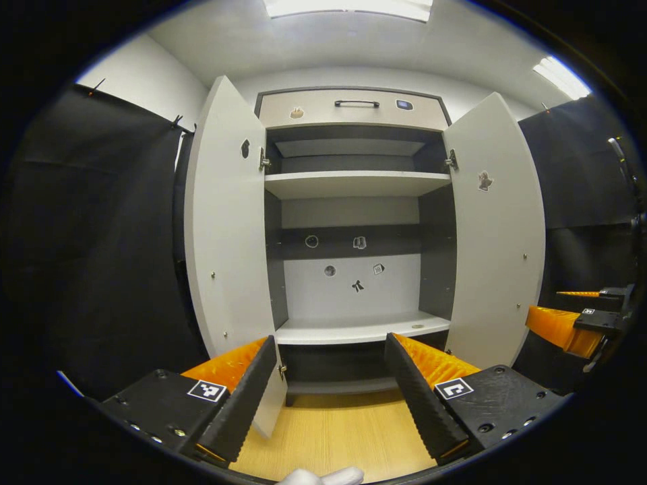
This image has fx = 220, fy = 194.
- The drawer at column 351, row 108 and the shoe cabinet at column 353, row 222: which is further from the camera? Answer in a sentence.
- Ranking the drawer at column 351, row 108 and the shoe cabinet at column 353, row 222 by depth, the farther comes out as the shoe cabinet.
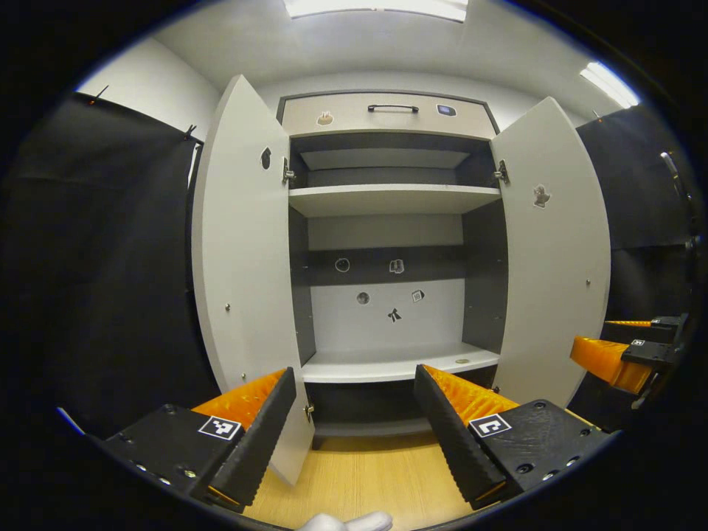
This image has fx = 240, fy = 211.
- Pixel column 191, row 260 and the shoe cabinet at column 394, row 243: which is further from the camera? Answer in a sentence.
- Ranking pixel column 191, row 260 and the shoe cabinet at column 394, row 243 by depth, the farther comes out as pixel column 191, row 260.
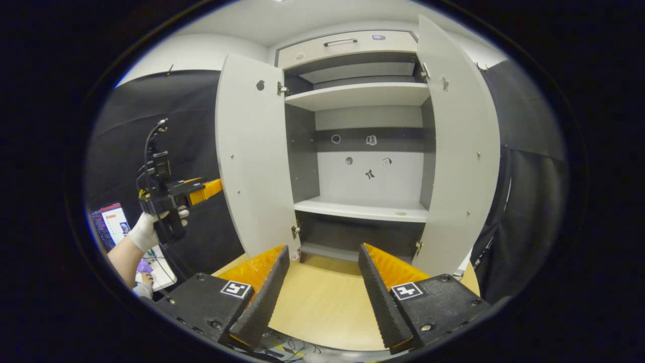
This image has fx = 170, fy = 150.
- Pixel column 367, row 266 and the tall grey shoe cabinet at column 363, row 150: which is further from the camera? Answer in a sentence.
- Ranking pixel column 367, row 266 and the tall grey shoe cabinet at column 363, row 150 by depth, the farther comes out as the tall grey shoe cabinet at column 363, row 150.
